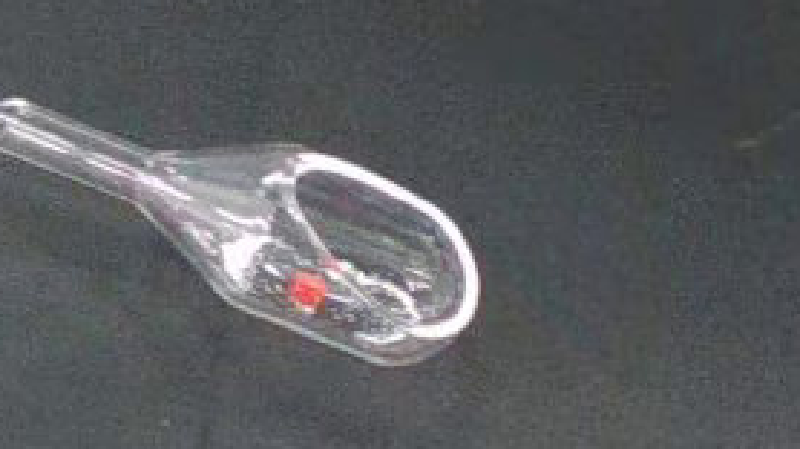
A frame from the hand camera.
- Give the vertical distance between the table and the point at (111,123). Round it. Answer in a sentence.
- Relative to the table, the height of the point at (111,123) is 0 cm.
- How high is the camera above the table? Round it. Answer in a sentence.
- The camera is 29 cm above the table.
